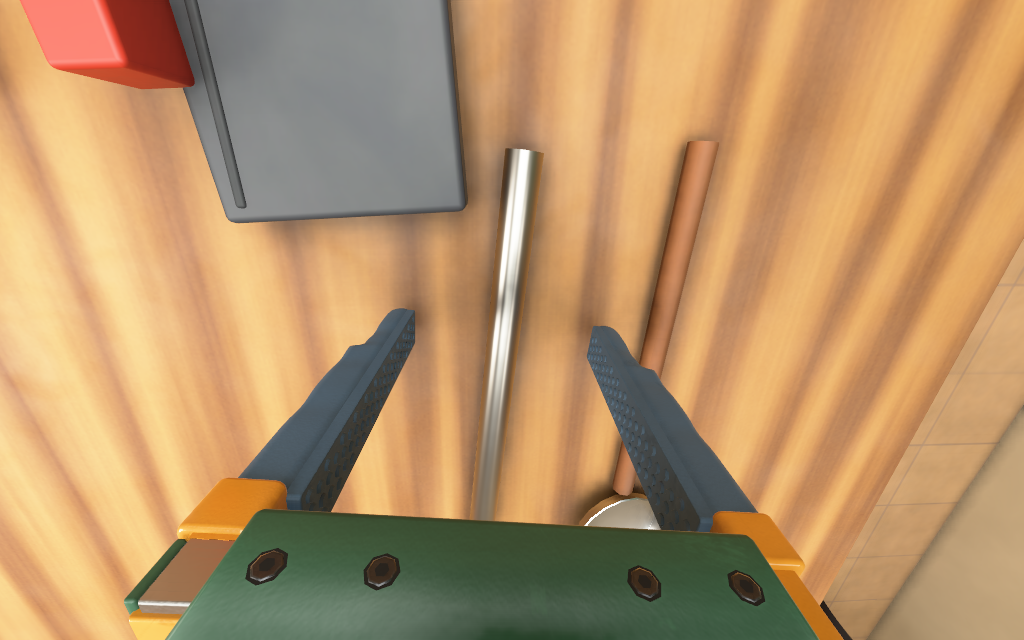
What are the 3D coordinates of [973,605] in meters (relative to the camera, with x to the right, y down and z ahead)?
(1.780, 1.101, 1.399)

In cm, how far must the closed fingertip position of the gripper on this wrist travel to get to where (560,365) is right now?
4.2

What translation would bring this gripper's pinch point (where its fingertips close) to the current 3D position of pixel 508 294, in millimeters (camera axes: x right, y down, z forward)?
(2, -18, -9)

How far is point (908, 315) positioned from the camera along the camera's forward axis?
0.194m

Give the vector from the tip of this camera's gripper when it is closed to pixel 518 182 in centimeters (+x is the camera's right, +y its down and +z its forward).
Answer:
(0.6, -6.0, -2.6)

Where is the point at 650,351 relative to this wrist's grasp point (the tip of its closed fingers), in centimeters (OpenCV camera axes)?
(7.3, 0.9, 1.3)

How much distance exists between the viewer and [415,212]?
139 millimetres

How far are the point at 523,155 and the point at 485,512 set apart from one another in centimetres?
18.8

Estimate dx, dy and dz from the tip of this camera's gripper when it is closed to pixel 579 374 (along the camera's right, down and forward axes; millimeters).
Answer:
(40, 23, 28)

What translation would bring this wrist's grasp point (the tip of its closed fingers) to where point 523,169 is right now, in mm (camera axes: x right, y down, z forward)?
(8, -65, -28)

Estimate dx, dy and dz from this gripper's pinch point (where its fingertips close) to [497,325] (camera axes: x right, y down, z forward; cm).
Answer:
(-0.3, -0.4, -0.2)

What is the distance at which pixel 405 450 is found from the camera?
20.8 cm

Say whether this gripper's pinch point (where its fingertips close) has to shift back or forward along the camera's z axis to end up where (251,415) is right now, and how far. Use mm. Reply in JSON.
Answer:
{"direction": "forward", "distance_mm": 25}

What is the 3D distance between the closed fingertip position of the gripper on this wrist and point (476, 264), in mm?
35

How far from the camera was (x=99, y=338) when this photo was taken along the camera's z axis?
0.172 m

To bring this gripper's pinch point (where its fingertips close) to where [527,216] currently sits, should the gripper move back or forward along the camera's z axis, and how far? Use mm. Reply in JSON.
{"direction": "back", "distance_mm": 20}

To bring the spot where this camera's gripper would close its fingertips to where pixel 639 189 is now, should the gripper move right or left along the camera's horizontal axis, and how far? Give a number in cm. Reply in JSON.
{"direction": "right", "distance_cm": 6.0}

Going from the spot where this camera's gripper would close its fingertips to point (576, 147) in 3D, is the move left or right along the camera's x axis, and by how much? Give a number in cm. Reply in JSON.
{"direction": "right", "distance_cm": 3.1}
